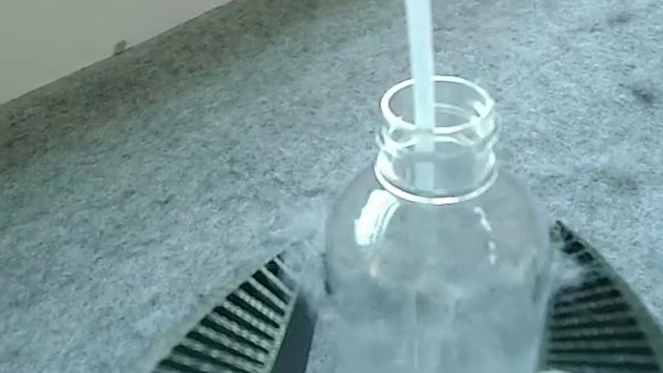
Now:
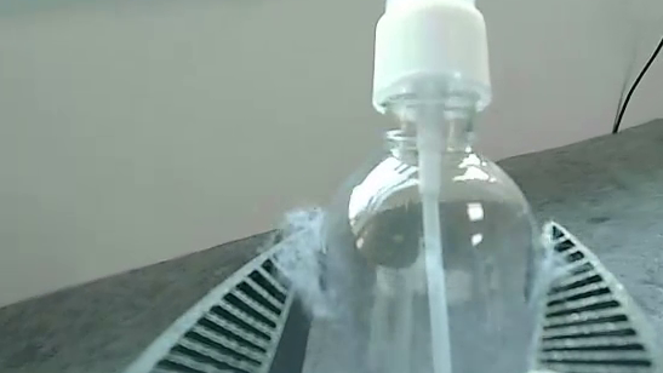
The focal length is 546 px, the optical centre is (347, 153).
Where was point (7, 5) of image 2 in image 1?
out of view
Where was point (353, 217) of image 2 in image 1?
moved
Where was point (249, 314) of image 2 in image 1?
on the gripper
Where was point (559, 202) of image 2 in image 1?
out of view
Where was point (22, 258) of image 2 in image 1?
out of view
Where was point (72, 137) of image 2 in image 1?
out of view
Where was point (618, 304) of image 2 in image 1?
on the gripper
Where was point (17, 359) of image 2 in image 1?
out of view
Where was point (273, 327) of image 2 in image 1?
on the gripper
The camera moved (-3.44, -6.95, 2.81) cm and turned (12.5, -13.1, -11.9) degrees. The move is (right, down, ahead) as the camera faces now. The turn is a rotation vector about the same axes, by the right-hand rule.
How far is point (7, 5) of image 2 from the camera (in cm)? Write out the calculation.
Match in image 1: out of view, so can't triangulate
Depth ≈ 32.4 cm
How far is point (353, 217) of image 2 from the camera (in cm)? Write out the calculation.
Match in image 1: it moved, so can't triangulate
Depth ≈ 10.4 cm
